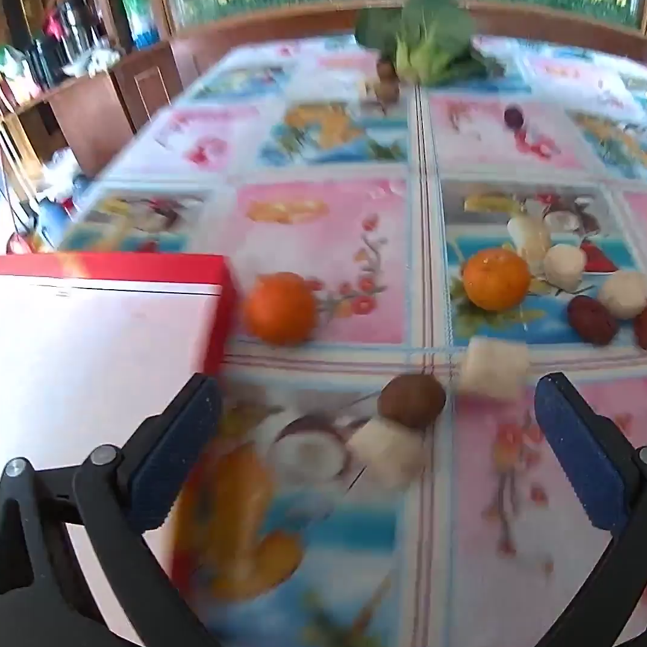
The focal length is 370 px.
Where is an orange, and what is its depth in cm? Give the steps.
Location: (496, 278)
Endpoints: (486, 249), (507, 309)
Size in pixels = √((507 - 486)² + (309 - 249)²) = 64 px
True size ≈ 3.0 cm
Depth = focal length × true size / size in pixels = 370 × 3.0 / 64 = 17.3 cm
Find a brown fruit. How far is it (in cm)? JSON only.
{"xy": [590, 319], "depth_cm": 15.6}
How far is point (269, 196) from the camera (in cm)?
24.7
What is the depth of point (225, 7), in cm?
97.0
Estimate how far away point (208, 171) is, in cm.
27.6
